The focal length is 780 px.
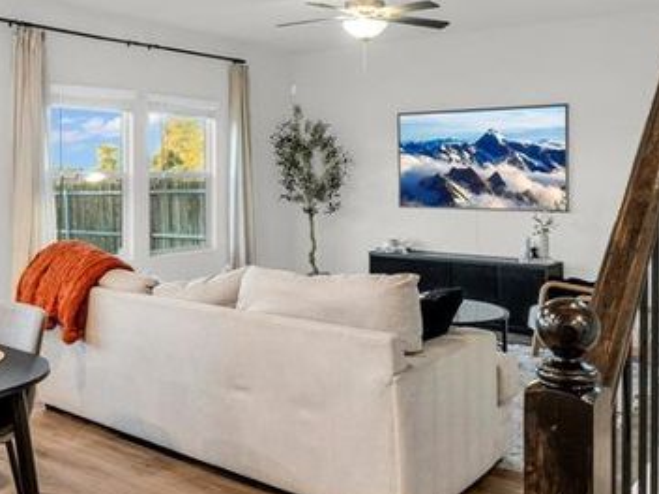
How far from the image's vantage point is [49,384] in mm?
4337

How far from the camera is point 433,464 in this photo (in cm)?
308

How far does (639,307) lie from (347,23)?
435 cm

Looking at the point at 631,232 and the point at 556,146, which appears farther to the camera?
the point at 556,146

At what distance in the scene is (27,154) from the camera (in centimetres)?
557

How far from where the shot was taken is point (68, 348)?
163 inches

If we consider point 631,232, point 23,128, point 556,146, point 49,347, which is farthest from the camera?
point 556,146

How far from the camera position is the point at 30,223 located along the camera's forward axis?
5.59 meters

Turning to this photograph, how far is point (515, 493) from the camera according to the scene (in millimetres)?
3432

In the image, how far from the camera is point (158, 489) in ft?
11.0

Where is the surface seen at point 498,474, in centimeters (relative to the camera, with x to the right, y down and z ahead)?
(75, 101, 361)

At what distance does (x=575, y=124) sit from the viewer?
6786 millimetres

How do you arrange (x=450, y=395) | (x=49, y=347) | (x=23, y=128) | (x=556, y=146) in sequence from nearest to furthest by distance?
1. (x=450, y=395)
2. (x=49, y=347)
3. (x=23, y=128)
4. (x=556, y=146)

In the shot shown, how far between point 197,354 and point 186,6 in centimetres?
360

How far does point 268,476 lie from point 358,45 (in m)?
5.48

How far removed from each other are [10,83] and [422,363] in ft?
13.3

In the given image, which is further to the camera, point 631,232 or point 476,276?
point 476,276

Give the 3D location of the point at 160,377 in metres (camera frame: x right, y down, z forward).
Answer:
(-0.80, 0.60, 3.64)

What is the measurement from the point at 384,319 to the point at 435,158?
4709 millimetres

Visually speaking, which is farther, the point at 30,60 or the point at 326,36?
the point at 326,36

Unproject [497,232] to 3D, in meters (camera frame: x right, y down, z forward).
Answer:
(1.51, -0.15, 7.22)

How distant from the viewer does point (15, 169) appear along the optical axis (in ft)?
18.1

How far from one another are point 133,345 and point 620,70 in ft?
15.8
